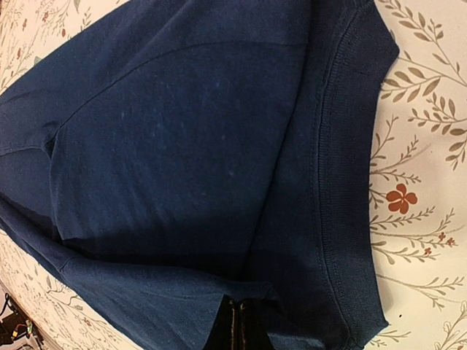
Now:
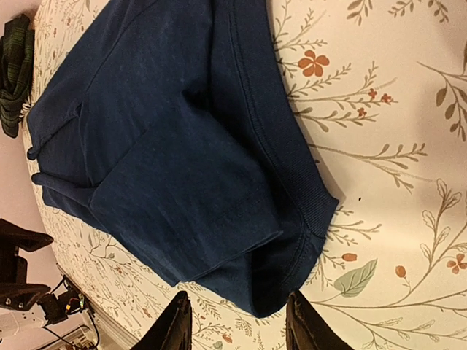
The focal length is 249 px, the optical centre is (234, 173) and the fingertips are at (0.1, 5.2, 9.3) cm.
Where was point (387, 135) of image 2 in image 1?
[440, 271]
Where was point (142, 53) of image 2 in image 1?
[164, 109]
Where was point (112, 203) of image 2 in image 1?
[97, 289]
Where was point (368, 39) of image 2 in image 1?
[456, 186]
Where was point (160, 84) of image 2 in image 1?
[192, 167]
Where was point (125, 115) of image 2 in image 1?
[122, 181]
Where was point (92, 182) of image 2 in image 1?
[62, 237]
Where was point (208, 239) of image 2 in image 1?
out of view
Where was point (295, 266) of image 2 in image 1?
out of view
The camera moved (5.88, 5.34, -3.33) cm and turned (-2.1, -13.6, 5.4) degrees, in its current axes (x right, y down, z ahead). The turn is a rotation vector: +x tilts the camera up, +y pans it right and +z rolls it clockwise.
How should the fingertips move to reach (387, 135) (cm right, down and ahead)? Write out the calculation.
Same point in image 1: (440, 271)
Lens distortion: too large to triangulate
Estimated depth ≈ 9.7 cm
Right of the camera ≈ 6.9 cm
Down from the camera ≈ -1.7 cm
Offset = (right, down, depth) − fingertips = (6.9, -1.7, 9.7) − (0.1, 5.2, 9.3) = (6.8, -6.9, 0.4) cm
Between the fingers? no
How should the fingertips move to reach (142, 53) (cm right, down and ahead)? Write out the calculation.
Same point in image 1: (164, 109)
Lens distortion: too large to triangulate
Estimated depth ≈ 16.2 cm
Right of the camera ≈ -6.9 cm
Down from the camera ≈ -8.9 cm
Offset = (right, down, depth) − fingertips = (-6.9, -8.9, 16.2) − (0.1, 5.2, 9.3) = (-7.0, -14.1, 6.9) cm
Between the fingers? no
